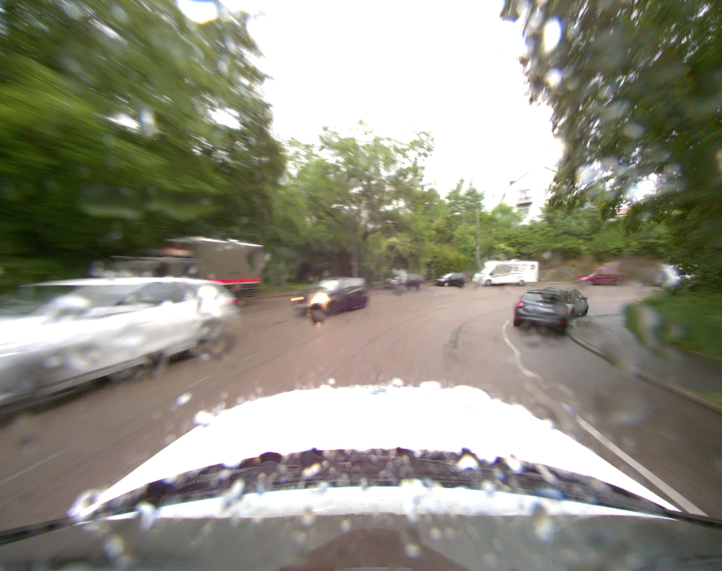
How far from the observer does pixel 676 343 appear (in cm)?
674

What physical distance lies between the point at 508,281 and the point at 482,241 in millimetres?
10285

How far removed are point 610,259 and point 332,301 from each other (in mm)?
42125

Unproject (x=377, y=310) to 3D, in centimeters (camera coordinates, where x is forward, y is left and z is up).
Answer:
(1236, -53, -119)

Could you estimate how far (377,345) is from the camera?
21.1 ft

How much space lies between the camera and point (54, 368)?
326 centimetres

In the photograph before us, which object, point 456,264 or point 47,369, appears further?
point 456,264

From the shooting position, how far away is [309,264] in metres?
28.7

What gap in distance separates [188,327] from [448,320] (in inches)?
339

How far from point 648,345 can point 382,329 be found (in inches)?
268

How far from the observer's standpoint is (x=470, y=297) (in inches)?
797

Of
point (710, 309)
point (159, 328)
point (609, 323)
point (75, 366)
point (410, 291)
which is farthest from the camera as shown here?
point (410, 291)

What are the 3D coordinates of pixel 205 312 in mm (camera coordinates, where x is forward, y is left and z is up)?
(5463, 3252, -579)

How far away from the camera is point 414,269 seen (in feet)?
103

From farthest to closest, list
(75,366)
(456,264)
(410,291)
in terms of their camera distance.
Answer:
1. (456,264)
2. (410,291)
3. (75,366)

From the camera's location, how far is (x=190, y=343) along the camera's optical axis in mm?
5185

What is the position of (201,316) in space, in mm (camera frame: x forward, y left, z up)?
(5362, 3264, -629)

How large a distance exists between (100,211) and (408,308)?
1289 centimetres

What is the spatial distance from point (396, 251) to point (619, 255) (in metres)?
30.7

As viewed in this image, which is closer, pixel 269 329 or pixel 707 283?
pixel 269 329

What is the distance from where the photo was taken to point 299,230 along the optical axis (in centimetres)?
3094

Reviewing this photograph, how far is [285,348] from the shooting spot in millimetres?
6039
